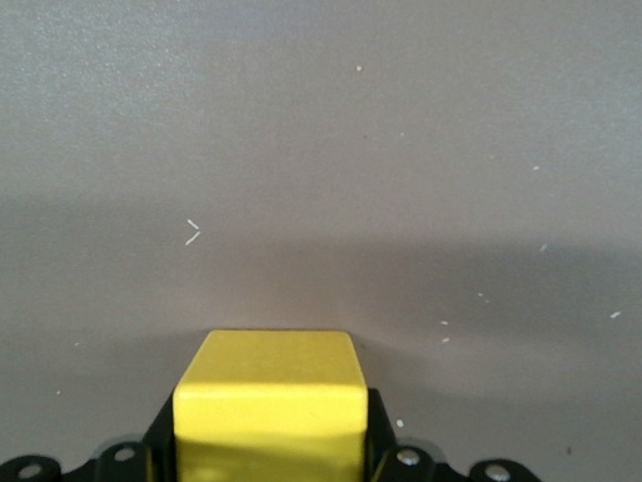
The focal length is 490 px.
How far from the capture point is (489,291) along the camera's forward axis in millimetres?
168

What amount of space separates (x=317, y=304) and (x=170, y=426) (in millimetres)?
61

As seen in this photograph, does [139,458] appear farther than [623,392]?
No

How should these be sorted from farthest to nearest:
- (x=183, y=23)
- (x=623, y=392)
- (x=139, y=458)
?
(x=623, y=392)
(x=183, y=23)
(x=139, y=458)

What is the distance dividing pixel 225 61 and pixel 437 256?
95 mm

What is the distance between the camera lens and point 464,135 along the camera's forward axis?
159 mm

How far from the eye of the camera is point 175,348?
0.566 feet

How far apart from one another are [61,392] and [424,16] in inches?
7.17

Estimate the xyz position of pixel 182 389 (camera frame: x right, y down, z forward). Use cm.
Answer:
(-3.7, 3.9, 12.7)

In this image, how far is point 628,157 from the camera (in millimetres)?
160

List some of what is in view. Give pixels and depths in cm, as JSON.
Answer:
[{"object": "block", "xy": [269, 431], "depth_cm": 12.9}]

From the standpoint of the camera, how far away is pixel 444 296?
0.553 ft

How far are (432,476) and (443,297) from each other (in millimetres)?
71

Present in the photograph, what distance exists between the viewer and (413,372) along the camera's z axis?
0.569 feet

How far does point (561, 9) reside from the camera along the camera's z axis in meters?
0.15

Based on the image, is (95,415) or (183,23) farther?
(95,415)

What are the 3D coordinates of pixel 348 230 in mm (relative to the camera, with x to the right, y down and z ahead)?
(9, -3, 165)

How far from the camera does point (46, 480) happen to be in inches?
4.19
